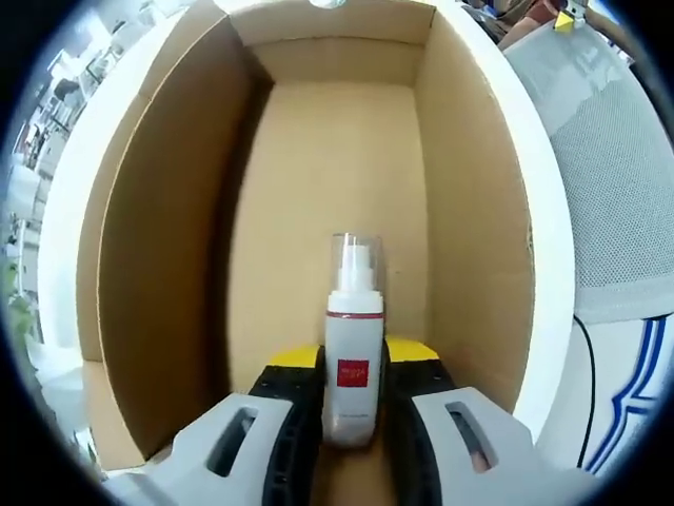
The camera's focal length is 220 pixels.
the spot at pixel 393,154 range from camera - 15 centimetres
straight-line distance the spot at pixel 240,326 to the spot at pixel 313,95 - 19 centimetres
foreground pick, the spot at pixel 495,299 vs the spot at pixel 392,316 - the spot at pixel 495,299
viewer distance to the spot at pixel 271,194 - 14 centimetres
the spot at pixel 313,95 camera depth - 16 centimetres
nearer of the spot at pixel 178,207 and the spot at pixel 240,326 - the spot at pixel 178,207
